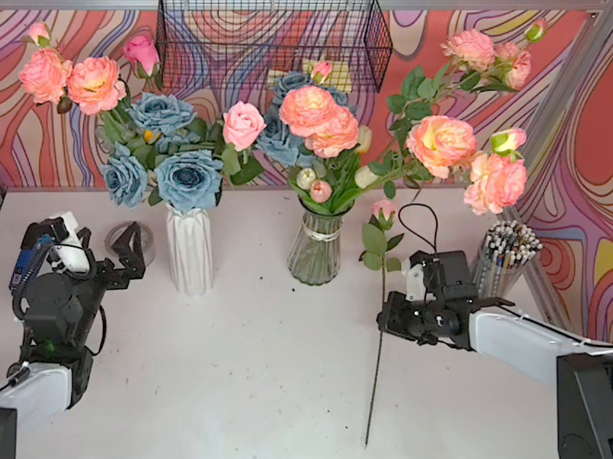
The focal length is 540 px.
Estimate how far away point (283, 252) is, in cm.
111.9
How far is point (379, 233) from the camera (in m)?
1.031
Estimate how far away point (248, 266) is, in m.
1.087
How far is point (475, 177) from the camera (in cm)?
60.0
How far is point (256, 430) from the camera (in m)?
0.879
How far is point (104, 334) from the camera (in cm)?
79.7
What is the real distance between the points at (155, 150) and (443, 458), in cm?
65.9
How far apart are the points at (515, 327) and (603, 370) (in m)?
0.130
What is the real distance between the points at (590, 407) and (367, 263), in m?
0.552
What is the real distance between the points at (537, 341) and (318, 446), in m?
0.410
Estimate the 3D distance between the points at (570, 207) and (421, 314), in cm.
48.4
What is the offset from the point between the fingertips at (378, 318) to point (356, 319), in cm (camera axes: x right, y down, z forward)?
-2.6, 1.0, 5.2
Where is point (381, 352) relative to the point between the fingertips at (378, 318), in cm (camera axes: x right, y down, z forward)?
-0.3, 5.3, -3.5
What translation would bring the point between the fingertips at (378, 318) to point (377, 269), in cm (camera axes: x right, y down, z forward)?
1.0, -8.6, 4.2
